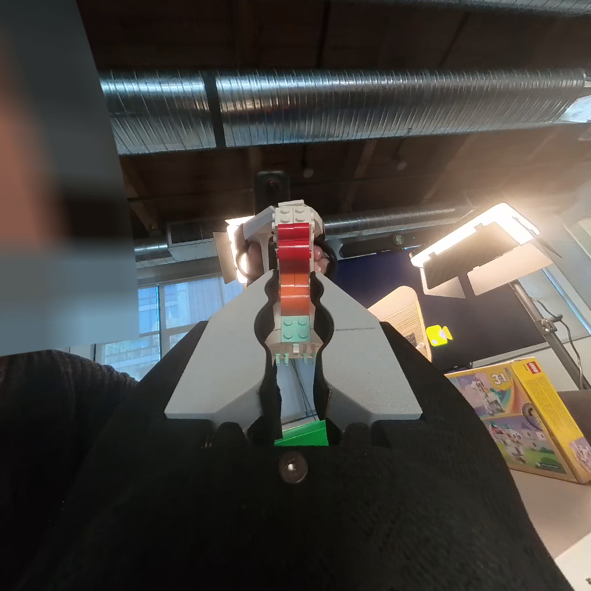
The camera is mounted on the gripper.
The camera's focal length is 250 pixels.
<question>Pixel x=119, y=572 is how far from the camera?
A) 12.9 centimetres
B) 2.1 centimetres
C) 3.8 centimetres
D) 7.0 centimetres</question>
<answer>C)</answer>
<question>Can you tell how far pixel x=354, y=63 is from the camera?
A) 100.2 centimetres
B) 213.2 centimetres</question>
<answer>B)</answer>
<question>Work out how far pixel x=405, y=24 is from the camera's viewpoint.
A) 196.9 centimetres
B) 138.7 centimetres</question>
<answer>A)</answer>
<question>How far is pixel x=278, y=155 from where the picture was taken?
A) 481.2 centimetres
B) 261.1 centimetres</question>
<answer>B)</answer>
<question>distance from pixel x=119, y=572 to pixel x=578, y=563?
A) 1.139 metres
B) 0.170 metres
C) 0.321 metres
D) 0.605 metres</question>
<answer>C)</answer>
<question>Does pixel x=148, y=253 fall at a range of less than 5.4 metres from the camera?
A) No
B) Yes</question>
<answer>B)</answer>
